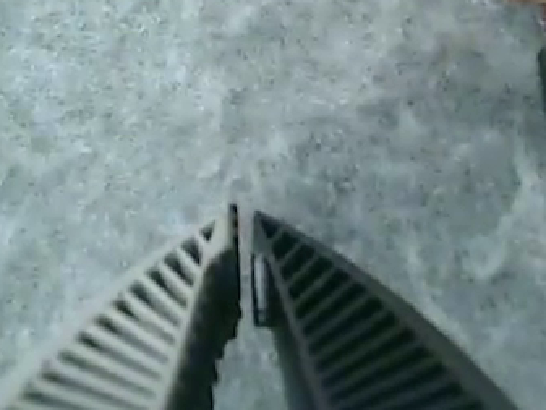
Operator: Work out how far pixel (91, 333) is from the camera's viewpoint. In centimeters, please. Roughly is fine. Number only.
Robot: 10
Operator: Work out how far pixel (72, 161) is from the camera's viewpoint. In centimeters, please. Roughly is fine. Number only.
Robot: 16
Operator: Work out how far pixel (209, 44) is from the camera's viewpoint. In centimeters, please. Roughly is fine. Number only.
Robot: 17
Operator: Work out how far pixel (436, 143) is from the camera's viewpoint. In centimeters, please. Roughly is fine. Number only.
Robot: 16
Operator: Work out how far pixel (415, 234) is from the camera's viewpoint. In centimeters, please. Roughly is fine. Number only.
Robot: 16
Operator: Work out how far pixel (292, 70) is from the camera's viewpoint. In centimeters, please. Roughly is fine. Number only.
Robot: 17
